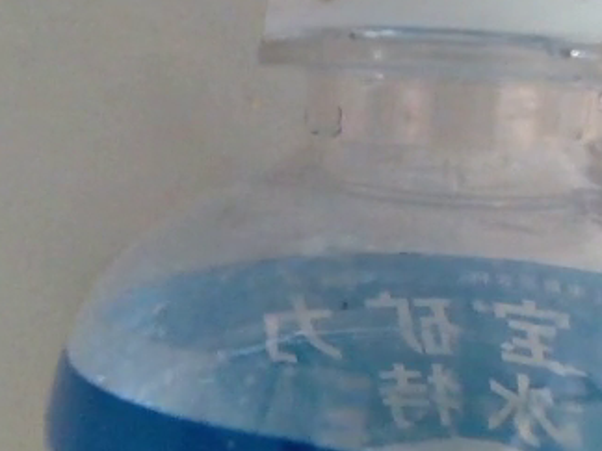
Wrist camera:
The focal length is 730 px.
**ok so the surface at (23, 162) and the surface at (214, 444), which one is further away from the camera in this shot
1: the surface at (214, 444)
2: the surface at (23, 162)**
2

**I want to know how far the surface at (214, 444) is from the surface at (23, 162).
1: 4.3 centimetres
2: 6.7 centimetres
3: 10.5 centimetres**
2

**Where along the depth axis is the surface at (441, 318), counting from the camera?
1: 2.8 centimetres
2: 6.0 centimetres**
2

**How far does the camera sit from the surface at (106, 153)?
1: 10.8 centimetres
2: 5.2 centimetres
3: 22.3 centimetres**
1

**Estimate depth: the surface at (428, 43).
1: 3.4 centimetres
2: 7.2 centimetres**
2

